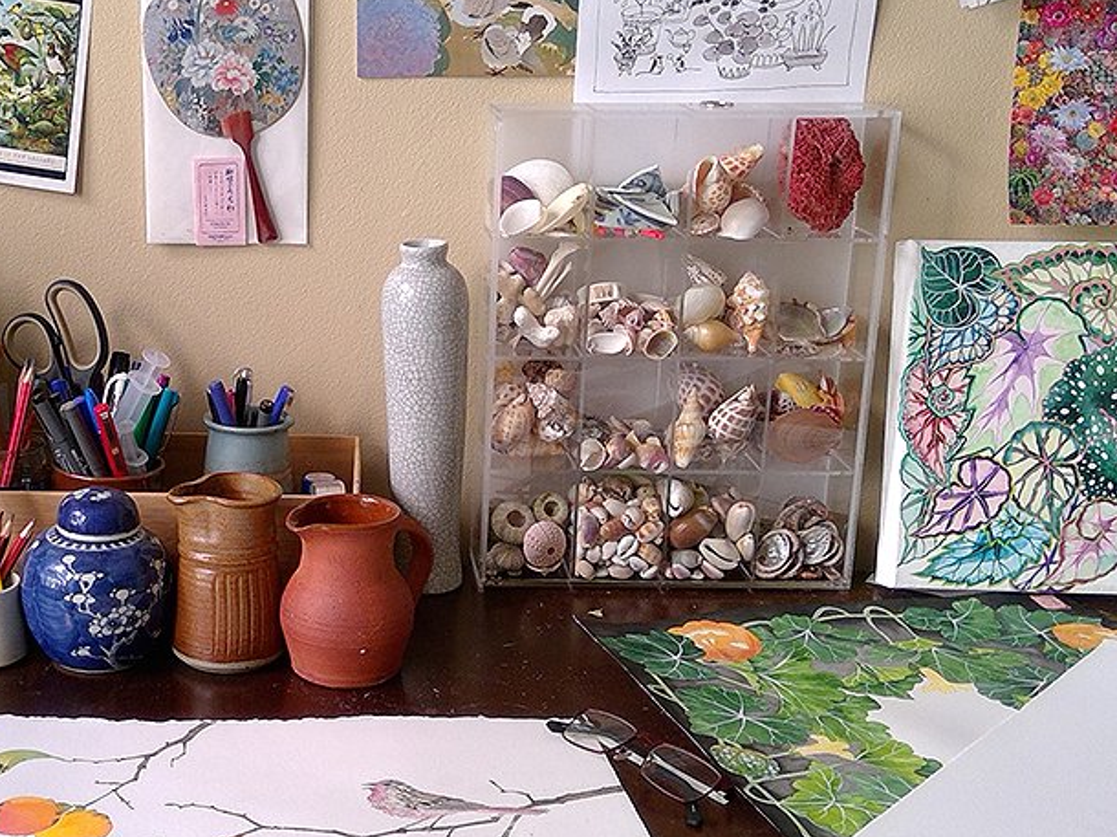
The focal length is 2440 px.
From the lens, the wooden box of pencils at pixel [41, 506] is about 1.64m away.
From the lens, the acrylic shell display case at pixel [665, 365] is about 1.76m away.
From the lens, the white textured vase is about 1.69m away.
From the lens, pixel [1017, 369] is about 1.73m away.
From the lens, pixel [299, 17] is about 1.71m away.
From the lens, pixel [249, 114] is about 1.72m away.
